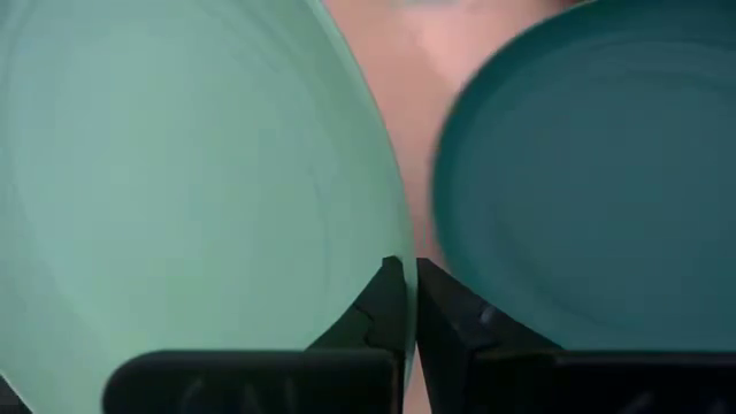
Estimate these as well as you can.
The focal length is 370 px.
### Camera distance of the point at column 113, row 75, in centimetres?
14.7

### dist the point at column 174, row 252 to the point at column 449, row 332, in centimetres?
13.4

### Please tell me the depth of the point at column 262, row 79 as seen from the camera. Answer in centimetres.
13.0

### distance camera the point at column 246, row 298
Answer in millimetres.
154

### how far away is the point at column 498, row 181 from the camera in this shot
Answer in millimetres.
260

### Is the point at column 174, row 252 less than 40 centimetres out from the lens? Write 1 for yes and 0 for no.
1

